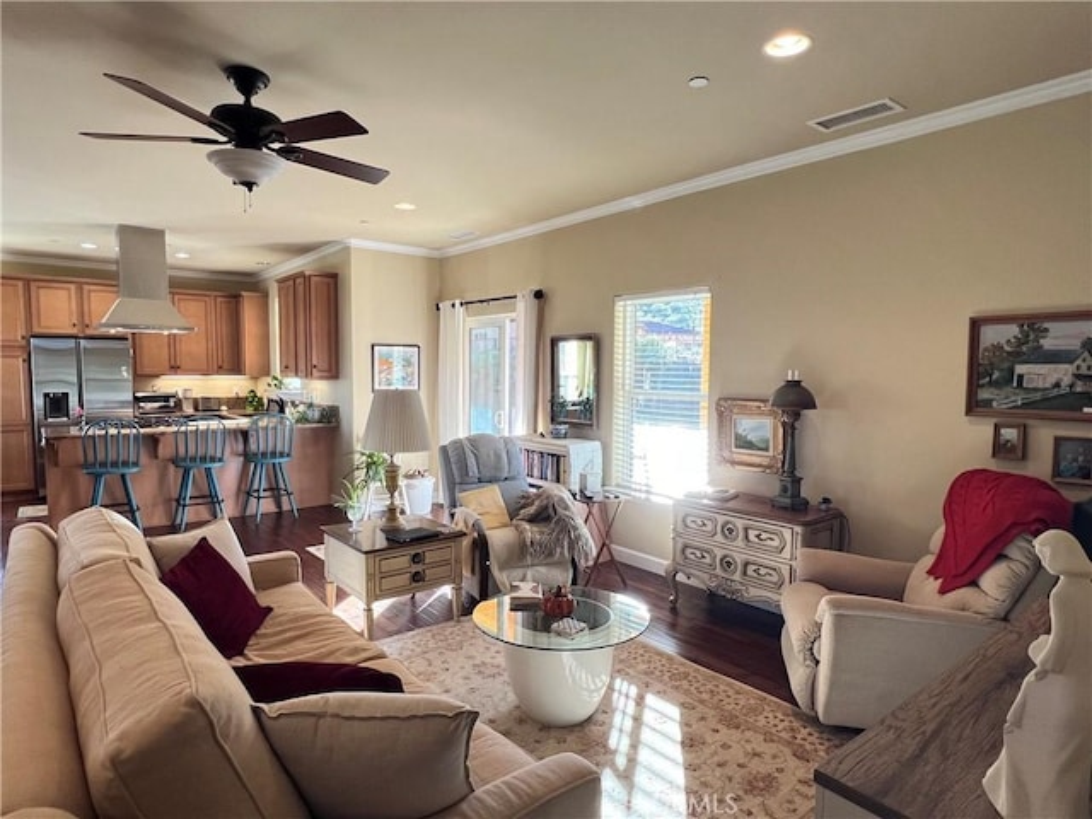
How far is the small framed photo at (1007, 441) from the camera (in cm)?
301.8
